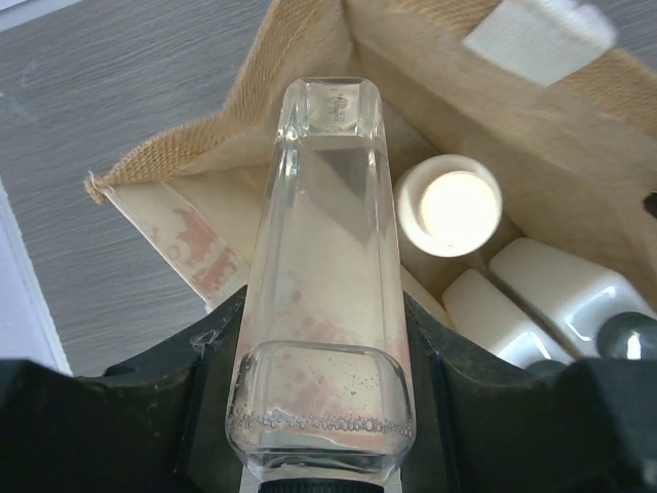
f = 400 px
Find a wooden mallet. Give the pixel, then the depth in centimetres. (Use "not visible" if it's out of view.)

not visible

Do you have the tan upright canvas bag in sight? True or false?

true

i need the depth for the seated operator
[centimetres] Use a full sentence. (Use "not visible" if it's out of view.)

not visible

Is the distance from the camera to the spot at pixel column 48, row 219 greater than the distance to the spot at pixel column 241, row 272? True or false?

true

